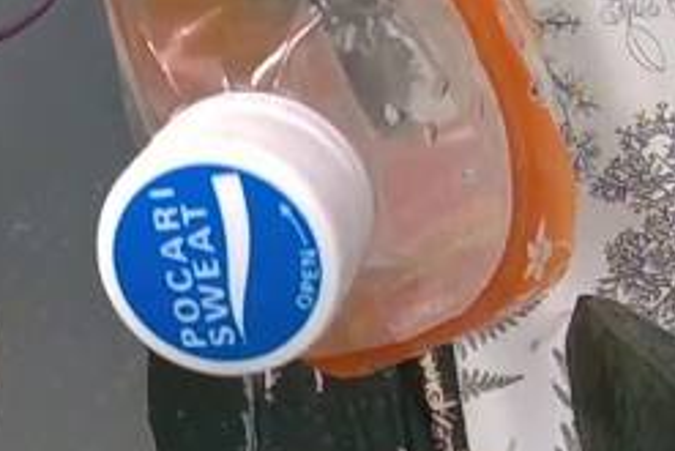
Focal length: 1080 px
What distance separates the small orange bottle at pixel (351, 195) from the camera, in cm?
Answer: 12.5
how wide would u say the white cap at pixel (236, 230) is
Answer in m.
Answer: 0.028
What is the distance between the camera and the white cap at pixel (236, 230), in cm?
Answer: 12.0
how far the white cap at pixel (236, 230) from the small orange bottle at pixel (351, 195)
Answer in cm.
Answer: 1.5
